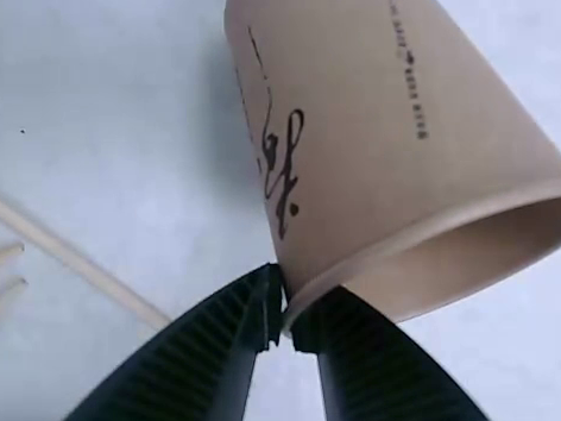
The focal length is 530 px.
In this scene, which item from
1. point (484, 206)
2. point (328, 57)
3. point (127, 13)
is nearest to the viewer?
point (484, 206)

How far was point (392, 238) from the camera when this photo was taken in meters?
0.094

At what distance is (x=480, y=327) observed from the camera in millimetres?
216

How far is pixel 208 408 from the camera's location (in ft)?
0.294

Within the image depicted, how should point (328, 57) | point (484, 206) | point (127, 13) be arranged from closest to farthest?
point (484, 206), point (328, 57), point (127, 13)

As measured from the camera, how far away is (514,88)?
0.609 ft

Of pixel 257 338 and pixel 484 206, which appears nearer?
pixel 484 206

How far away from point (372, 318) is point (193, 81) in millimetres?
113

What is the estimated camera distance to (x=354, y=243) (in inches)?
3.95

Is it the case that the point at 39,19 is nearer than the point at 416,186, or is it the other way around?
the point at 416,186

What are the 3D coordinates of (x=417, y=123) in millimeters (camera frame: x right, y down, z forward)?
(26, -17, 102)

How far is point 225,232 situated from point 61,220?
61 millimetres

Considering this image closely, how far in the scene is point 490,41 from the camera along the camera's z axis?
18.1 centimetres

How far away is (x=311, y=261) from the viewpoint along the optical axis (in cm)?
10.9

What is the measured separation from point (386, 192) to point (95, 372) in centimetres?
17.7

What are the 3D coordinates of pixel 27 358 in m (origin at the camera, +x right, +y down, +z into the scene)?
(-0.103, 0.061, 0.228)

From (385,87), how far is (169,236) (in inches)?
4.88

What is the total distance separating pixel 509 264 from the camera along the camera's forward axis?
143 millimetres

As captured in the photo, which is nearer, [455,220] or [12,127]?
[455,220]

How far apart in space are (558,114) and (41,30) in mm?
181

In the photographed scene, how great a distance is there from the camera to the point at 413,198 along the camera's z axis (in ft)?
0.313

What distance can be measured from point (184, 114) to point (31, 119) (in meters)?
0.053

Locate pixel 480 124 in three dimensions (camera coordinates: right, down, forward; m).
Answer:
(0.038, -0.017, 0.101)
